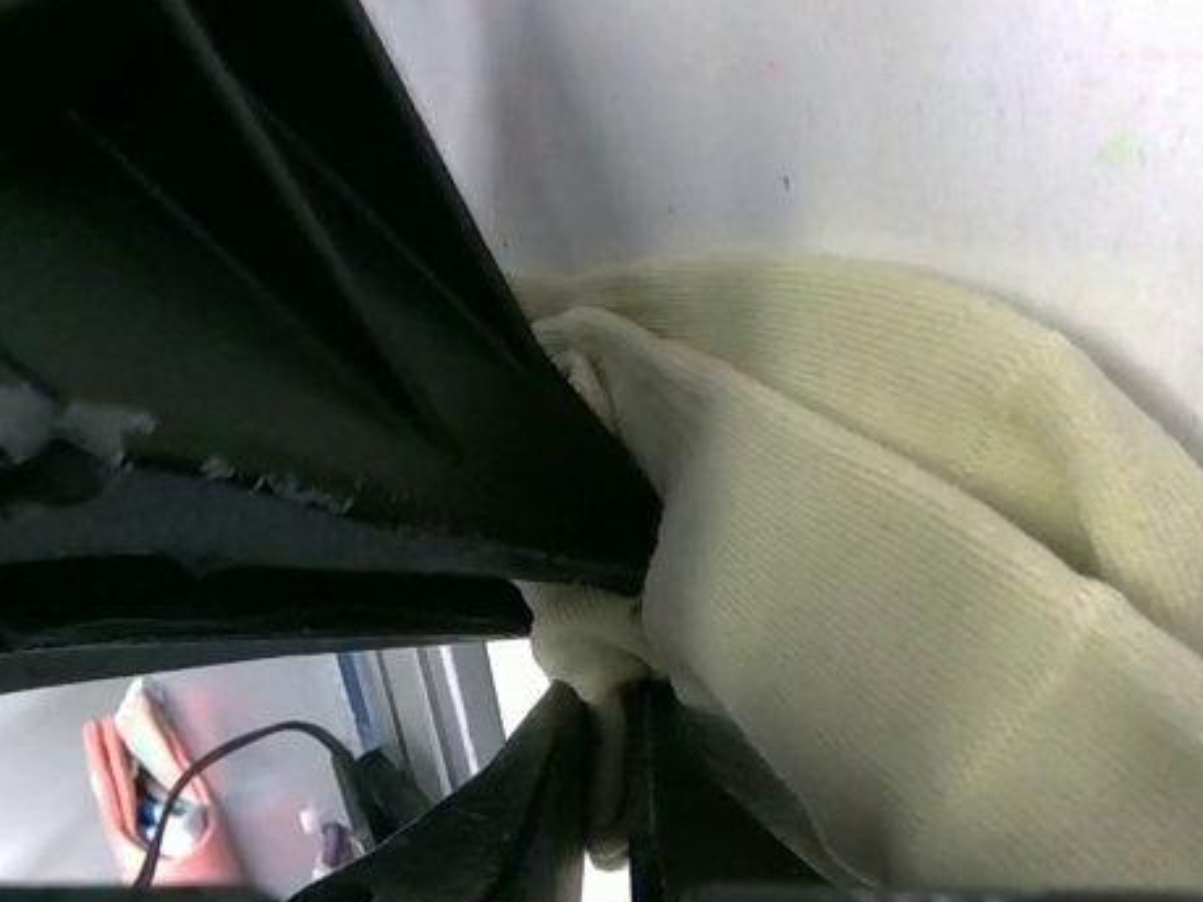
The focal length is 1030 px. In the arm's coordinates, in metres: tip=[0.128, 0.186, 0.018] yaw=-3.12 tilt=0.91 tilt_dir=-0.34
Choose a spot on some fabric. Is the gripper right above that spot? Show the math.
Fabric: pixel (960, 593)
Spot straight below the gripper: (670, 673)
Error right in the image ~ 0.051 m
Error up in the image ~ 0.046 m
Image right, in the arm's axes = (cos(yaw), sin(yaw)) = (cos(-3.12), sin(-3.12)) = (-1.000, -0.022)
Image up, in the arm's axes = (-sin(yaw), cos(yaw)) = (0.022, -1.000)
Move = error right * image right + error up * image up = 0.051 * (-1.000, -0.022) + 0.046 * (0.022, -1.000) = (-0.050, -0.047) m
Target = tip + move = (0.128, 0.186) + (-0.050, -0.047) = (0.078, 0.139) m
Distance to move = sqrt((-0.050)**2 + (-0.047)**2) = 0.069 m
Lined up (within 0.02 m)? 0.069 >= 0.02, so no
